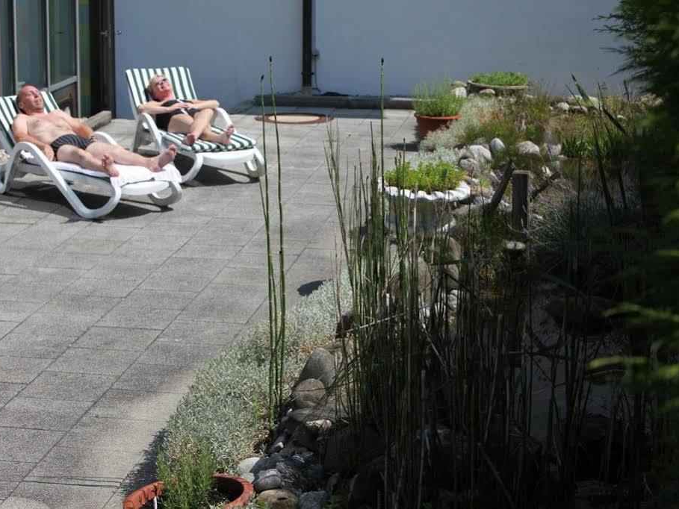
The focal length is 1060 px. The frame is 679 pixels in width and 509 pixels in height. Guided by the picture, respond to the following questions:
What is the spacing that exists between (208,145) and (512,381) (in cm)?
603

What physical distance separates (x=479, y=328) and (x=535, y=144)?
6.39 m

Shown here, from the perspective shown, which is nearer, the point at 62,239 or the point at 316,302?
the point at 316,302

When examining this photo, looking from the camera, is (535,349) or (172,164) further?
(172,164)

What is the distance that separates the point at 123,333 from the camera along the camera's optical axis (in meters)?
5.40

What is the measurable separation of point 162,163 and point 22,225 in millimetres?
1120

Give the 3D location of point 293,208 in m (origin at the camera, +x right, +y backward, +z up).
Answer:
(-0.36, -8.17, 0.35)

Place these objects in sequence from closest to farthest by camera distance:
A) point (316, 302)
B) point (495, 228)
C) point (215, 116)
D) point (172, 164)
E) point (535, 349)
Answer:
point (535, 349)
point (316, 302)
point (495, 228)
point (172, 164)
point (215, 116)

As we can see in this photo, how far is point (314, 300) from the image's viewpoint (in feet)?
17.8

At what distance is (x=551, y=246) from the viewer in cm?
568

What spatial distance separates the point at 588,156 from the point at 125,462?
499 centimetres

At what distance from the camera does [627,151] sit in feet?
6.83

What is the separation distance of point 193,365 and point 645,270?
3.69 meters

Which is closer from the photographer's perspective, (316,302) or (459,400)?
(459,400)

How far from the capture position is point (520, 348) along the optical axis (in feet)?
10.5

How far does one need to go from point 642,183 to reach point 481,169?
636 centimetres

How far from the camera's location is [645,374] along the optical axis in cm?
138

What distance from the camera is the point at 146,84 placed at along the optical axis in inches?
393

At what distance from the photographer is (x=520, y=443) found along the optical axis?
3.02m

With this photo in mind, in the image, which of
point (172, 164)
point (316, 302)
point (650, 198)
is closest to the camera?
point (650, 198)

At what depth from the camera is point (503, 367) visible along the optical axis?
3021mm

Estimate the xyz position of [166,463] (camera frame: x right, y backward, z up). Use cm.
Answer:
(-60, -367, -72)

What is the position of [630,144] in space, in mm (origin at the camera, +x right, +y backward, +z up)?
(460, -1683, 174)
